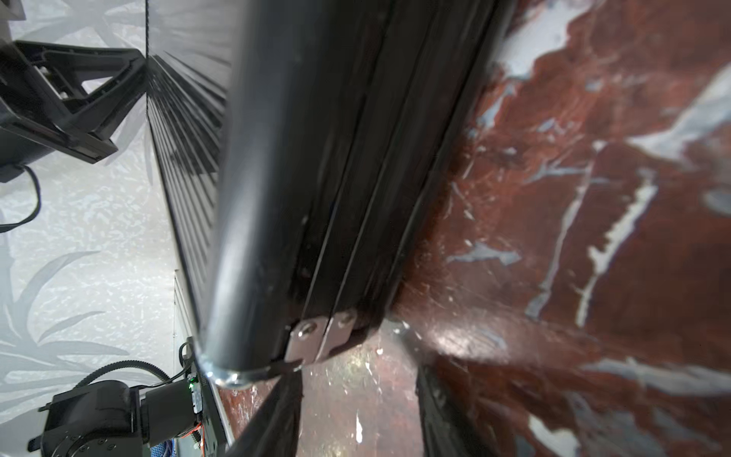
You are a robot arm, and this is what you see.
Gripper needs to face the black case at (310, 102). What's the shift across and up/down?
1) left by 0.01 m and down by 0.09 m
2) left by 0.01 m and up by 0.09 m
2
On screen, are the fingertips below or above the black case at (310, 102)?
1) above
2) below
2
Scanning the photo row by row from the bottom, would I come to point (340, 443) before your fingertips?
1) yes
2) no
1
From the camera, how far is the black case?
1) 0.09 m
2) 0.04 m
2
